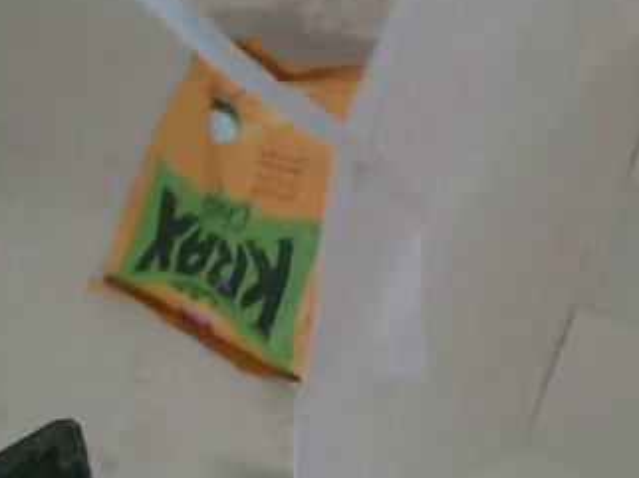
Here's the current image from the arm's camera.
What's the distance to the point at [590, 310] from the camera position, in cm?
Roughly 36.5 centimeters from the viewpoint.
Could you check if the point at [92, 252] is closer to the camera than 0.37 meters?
No.
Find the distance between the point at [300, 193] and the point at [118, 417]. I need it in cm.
I get 17.3 centimeters.
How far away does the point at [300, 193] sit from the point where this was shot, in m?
It's about 0.395 meters away.
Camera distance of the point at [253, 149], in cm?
About 40.9 centimeters.
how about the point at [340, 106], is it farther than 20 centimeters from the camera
Yes.
